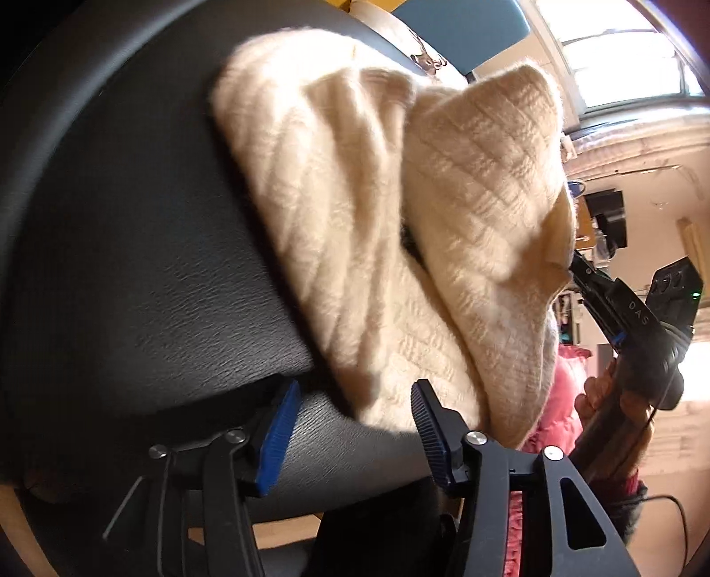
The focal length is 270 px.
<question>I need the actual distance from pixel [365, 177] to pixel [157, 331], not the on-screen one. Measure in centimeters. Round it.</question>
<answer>approx 12 centimeters</answer>
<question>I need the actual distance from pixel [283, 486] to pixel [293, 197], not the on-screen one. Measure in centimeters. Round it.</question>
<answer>approx 15 centimeters</answer>
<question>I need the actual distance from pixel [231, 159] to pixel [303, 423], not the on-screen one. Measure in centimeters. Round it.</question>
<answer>approx 15 centimeters</answer>
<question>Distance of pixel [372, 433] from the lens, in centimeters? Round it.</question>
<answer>17 centimeters or so.</answer>
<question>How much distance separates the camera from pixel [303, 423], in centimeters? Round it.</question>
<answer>Maybe 14 centimeters.</answer>
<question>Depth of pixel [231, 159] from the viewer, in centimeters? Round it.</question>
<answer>12 centimeters.</answer>
